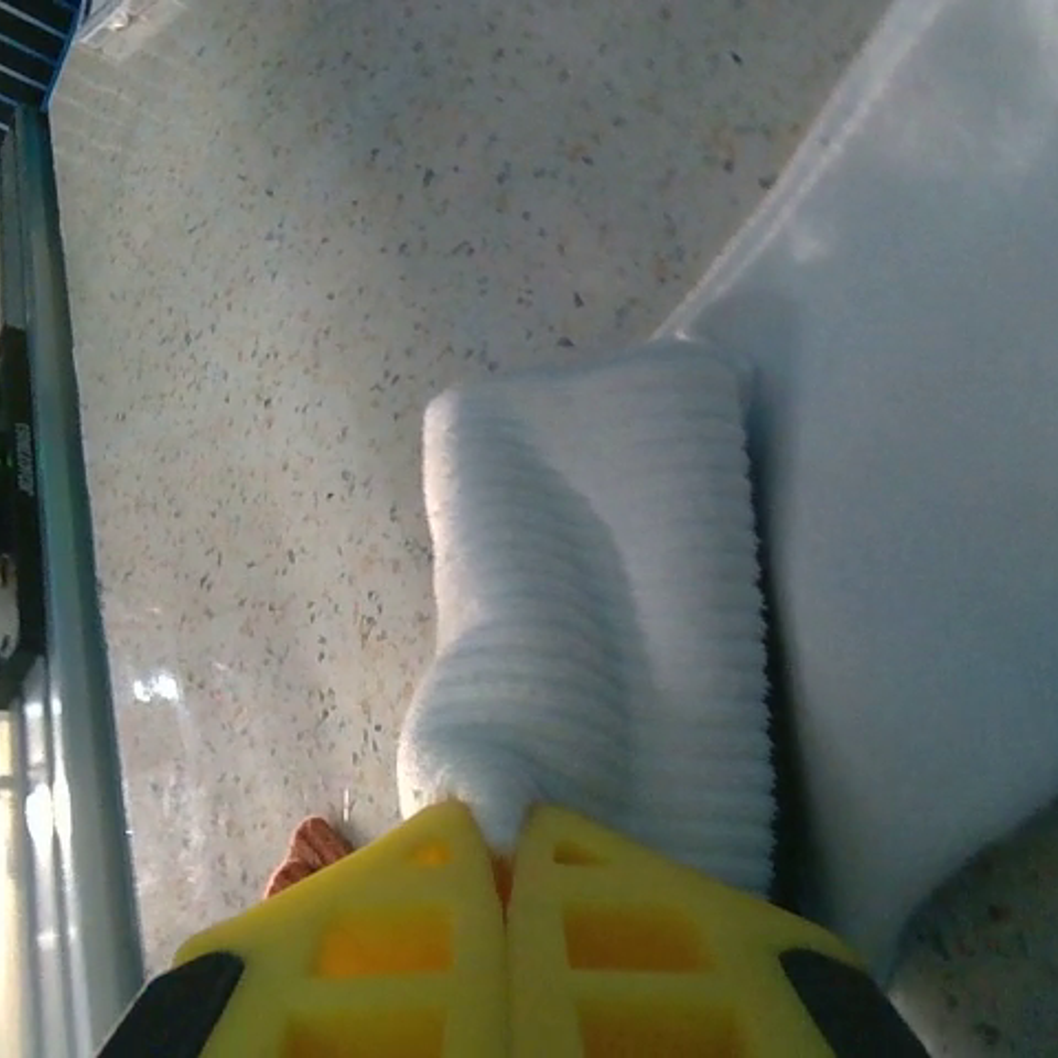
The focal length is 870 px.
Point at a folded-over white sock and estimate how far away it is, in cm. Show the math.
Pixel: (594, 684)
Opposite edges: (439, 616), (761, 616)
Span in the image = 761 - 439 = 322 px
Actual span ≈ 4.0 cm
Distance = focal length · actual span / span in the image = 870 · 4.0 / 322 = 10.8 cm
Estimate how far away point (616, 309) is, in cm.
14.4
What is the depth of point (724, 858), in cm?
9.4
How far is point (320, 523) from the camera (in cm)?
20.2
